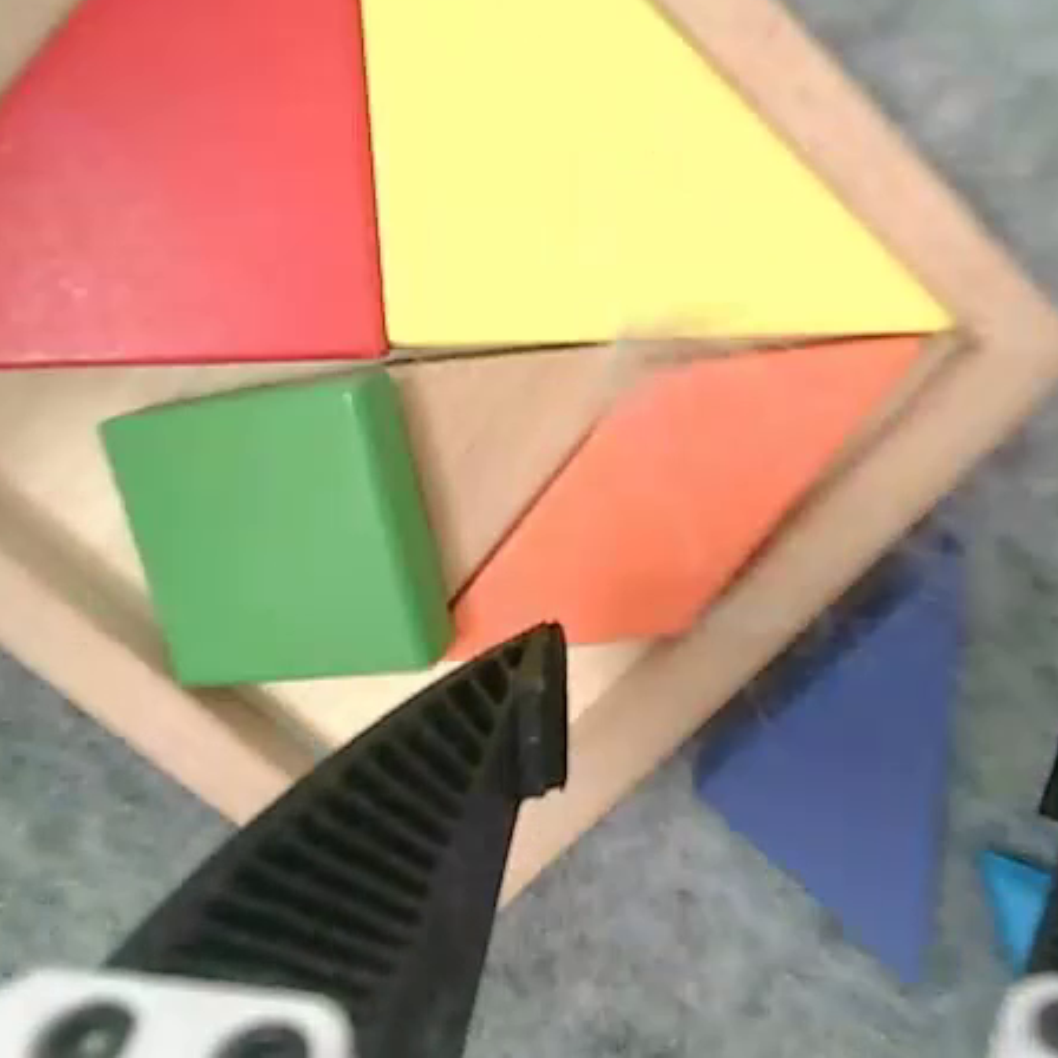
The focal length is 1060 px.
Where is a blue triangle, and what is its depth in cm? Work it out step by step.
Position in the image: (830, 773)
Endpoints: (706, 740), (946, 763)
Size in the image = sqrt((946 - 706)^2 + (763 - 740)^2) = 241 px
Physical size: about 3.3 cm
Depth = focal length * physical size / size in the image = 1060 * 3.3 / 241 = 14.5 cm
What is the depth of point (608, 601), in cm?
13.7
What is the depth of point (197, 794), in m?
0.150
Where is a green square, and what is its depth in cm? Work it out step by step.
Position in the image: (272, 501)
Endpoints: (248, 391), (307, 675)
Size in the image = sqrt((307 - 248)^2 + (675 - 391)^2) = 290 px
Physical size: about 3.6 cm
Depth = focal length * physical size / size in the image = 1060 * 3.6 / 290 = 13.2 cm
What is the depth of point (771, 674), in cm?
14.8
